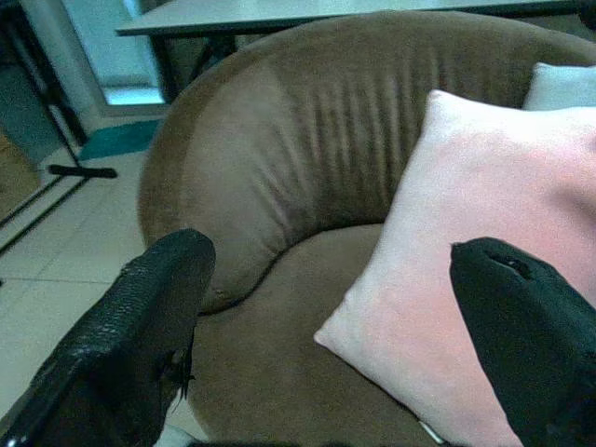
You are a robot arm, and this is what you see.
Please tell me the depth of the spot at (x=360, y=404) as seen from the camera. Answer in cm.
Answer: 49.8 cm.
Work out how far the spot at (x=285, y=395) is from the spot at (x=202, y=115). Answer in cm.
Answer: 44.3 cm.
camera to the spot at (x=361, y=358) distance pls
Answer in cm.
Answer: 46.5 cm.
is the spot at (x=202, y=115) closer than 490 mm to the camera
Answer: No.
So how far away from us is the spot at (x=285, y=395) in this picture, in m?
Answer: 0.519 m.
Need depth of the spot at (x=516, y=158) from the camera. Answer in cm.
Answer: 41.1 cm.
